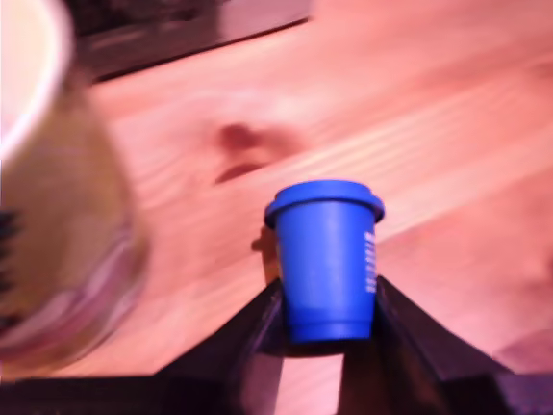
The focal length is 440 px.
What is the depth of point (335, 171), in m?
0.165
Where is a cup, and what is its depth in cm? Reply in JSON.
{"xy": [323, 220], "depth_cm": 11.5}
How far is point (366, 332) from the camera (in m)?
0.111
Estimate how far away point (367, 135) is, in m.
0.174
